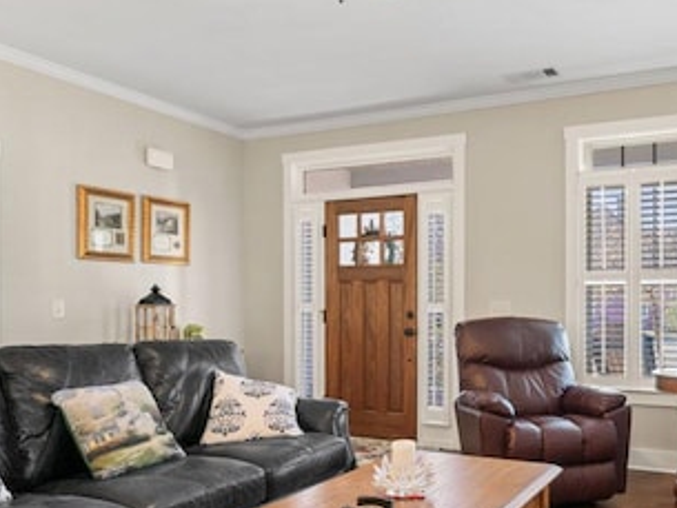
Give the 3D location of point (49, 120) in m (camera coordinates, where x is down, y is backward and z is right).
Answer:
(-0.84, -4.82, -1.81)

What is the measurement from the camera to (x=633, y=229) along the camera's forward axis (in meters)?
4.15

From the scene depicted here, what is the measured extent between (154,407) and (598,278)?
2964mm

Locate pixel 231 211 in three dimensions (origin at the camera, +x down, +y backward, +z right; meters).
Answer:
(-0.35, -6.08, -0.88)

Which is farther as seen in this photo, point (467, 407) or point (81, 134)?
point (81, 134)

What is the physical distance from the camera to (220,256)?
5.95 metres

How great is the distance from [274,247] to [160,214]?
0.99 meters

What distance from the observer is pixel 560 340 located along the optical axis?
4.01 metres

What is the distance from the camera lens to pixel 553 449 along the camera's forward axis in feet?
10.4

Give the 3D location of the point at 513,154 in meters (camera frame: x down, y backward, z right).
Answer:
(-0.75, -4.72, 1.34)

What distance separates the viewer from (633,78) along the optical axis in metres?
4.19

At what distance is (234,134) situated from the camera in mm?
6164

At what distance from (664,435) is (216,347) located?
2.96 meters

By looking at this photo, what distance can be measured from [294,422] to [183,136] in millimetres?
3133

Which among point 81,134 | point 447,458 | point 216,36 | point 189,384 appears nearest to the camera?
point 447,458

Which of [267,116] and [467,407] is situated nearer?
[467,407]

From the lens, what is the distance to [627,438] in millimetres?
3308

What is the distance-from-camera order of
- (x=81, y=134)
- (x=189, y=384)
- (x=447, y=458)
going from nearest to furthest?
(x=447, y=458), (x=189, y=384), (x=81, y=134)

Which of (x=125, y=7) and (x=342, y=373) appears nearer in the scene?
(x=125, y=7)

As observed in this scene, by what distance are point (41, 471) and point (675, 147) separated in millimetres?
4050

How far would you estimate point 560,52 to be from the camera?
3959mm

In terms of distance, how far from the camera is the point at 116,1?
12.5 feet

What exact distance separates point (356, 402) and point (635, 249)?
8.59 feet
